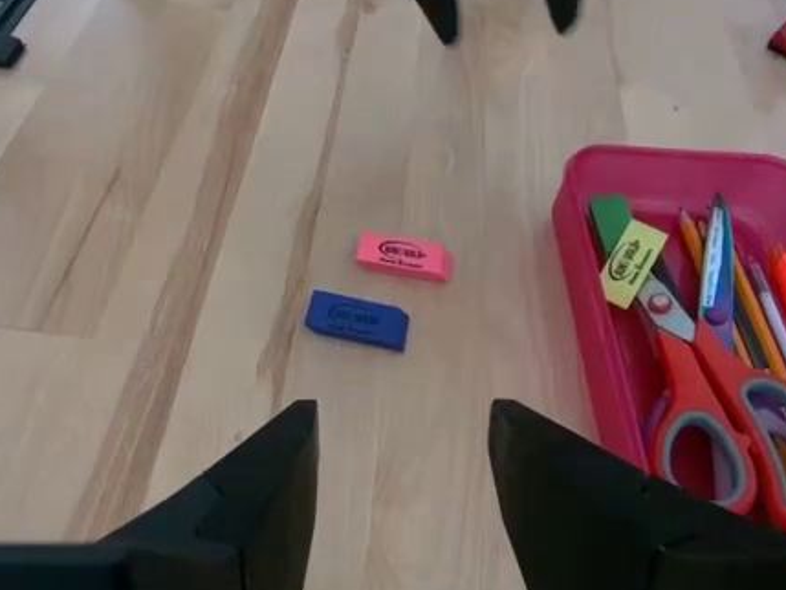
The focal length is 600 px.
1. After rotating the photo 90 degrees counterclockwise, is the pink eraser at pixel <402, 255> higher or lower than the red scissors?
lower
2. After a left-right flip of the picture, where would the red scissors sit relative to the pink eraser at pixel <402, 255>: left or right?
left
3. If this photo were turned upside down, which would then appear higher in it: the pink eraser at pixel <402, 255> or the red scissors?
the red scissors
